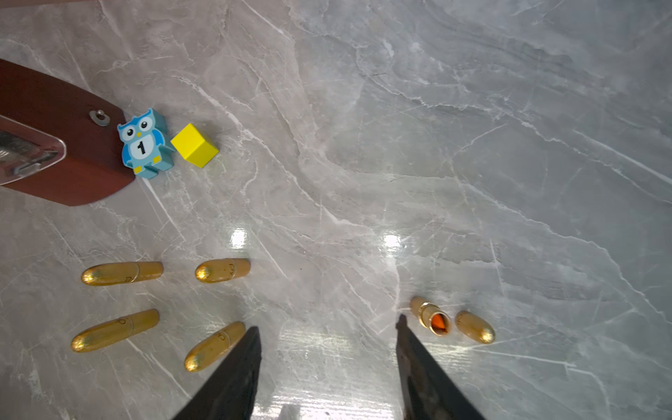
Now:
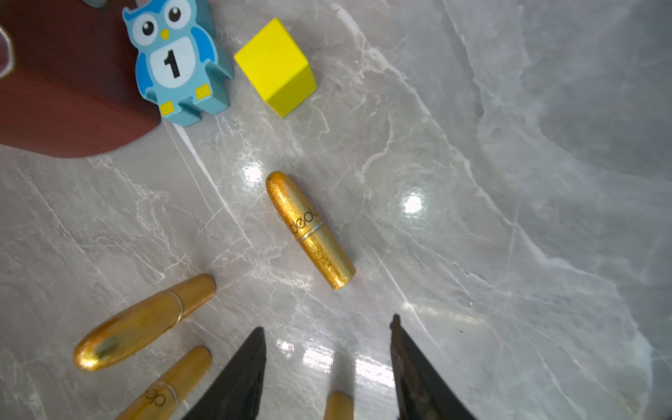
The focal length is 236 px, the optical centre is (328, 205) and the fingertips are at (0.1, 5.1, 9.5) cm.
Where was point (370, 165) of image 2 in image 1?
[247, 186]
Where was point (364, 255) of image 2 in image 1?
[247, 234]
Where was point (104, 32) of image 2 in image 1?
[107, 136]
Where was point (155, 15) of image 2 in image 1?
[134, 126]
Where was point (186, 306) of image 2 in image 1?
[142, 272]
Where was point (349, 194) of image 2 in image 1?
[237, 202]
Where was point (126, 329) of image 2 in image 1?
[106, 269]
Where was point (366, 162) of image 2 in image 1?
[245, 184]
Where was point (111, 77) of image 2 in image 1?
[108, 157]
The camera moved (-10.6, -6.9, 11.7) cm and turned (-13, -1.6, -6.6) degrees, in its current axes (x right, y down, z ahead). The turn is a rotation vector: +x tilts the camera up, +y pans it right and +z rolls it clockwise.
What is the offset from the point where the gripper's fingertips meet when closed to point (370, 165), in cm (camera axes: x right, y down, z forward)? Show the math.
In image 1: (247, 186)
Lens distortion: small
With the camera's turn undone = (247, 186) rotated by (13, 1.6, 6.6) degrees = (256, 121)
Shift in x = 256 - 370 = -114 px
Pixels from centre = 256 - 328 = -72 px
Depth = (focal length × move right - pixels from centre × move ahead) / shift = (236 × (-10.6) - (-72) × 11.7) / (-114) = (-2501.6 - (-842.4)) / (-114) = -1659.2 / (-114) = 14.6 cm
Right of the camera ≈ 2.6 cm
Down from the camera ≈ -2.3 cm
From the fingertips = (right, down, depth) - fingertips = (2.6, -2.3, 14.6) - (0.1, 5.1, 9.5) = (2.5, -7.4, 5.1) cm
Would closing now pinch that exact spot? no
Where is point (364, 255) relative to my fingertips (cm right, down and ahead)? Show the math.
In image 1: (247, 234)
Lens distortion: small
With the camera's turn undone = (247, 234) rotated by (13, 1.6, 6.6) degrees = (254, 171)
Shift in x = 254 - 364 = -110 px
Pixels from centre = 254 - 328 = -74 px
Depth = (focal length × move right - pixels from centre × move ahead) / shift = (236 × (-10.6) - (-74) × 11.7) / (-110) = (-2501.6 - (-865.8)) / (-110) = -1635.8 / (-110) = 14.9 cm
Right of the camera ≈ 2.3 cm
Down from the camera ≈ 2.9 cm
From the fingertips = (right, down, depth) - fingertips = (2.3, 2.9, 14.9) - (0.1, 5.1, 9.5) = (2.2, -2.2, 5.4) cm
Would closing now pinch that exact spot? no
